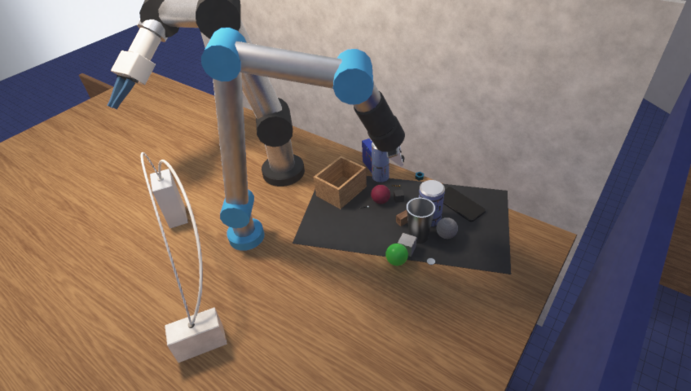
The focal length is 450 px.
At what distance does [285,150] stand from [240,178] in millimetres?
303

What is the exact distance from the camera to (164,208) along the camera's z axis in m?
1.247

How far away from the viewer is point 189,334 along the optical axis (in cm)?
95.1

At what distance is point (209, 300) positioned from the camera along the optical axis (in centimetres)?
110.5

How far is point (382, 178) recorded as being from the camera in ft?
4.525

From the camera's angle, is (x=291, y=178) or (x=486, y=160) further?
(x=486, y=160)

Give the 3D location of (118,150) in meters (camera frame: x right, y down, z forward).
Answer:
(-0.819, -0.163, 1.611)

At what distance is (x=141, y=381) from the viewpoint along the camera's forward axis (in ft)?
3.153

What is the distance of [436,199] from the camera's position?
1170mm

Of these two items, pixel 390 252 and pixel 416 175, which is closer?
pixel 390 252

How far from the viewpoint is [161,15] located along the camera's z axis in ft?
3.873

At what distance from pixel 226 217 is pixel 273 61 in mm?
461

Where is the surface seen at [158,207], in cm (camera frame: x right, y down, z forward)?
(-57.5, 3.6, 137.2)

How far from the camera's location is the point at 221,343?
1.003 meters

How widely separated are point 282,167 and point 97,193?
2.002 ft

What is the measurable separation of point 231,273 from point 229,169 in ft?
0.946

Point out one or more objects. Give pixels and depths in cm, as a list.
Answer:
- cup [420, 223]: 113.6 cm
- bin [338, 177]: 141.1 cm
- ball [397, 254]: 111.3 cm
- can [380, 164]: 134.2 cm

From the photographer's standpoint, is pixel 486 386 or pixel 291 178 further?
pixel 291 178
